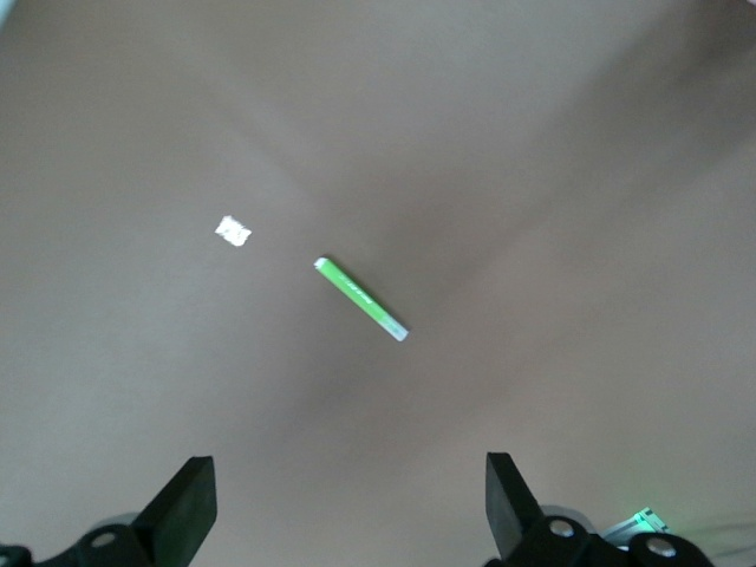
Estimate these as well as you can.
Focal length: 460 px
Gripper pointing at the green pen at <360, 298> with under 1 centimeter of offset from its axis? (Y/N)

N

